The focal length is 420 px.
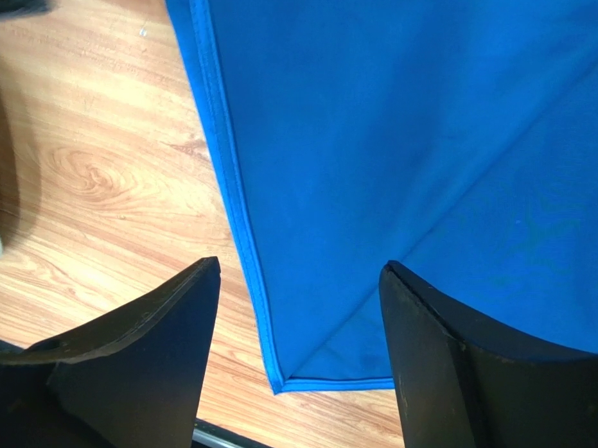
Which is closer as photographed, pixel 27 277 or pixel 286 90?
pixel 286 90

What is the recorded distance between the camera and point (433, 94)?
18.8cm

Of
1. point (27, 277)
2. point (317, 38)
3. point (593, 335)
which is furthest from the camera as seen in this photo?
point (27, 277)

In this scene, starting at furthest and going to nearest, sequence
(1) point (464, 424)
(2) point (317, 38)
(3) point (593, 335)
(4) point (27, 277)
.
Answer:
(4) point (27, 277)
(3) point (593, 335)
(2) point (317, 38)
(1) point (464, 424)

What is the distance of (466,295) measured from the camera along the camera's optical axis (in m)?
0.225

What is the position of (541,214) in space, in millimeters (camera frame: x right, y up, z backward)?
(118, 5, -200)

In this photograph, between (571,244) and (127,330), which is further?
(571,244)

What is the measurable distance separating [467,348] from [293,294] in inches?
7.02

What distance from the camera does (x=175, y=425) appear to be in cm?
10.1

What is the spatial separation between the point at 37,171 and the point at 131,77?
9.1cm

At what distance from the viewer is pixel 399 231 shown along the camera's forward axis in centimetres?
21.7

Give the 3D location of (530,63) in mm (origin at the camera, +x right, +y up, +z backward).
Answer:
(99, 69, -175)

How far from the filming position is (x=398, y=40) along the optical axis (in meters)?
0.181

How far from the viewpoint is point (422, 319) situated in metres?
0.095

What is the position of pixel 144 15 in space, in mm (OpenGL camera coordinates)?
(-74, 101, -198)

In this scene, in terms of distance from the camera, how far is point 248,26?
7.50 inches

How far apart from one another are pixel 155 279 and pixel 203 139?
0.100 metres

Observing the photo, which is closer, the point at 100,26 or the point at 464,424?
the point at 464,424

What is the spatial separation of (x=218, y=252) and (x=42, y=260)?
12.8cm

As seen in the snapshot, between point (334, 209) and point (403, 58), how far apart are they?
80mm

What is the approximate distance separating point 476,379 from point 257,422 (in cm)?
26.8

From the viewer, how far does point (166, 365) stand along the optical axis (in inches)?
3.71

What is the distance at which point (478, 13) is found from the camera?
171mm
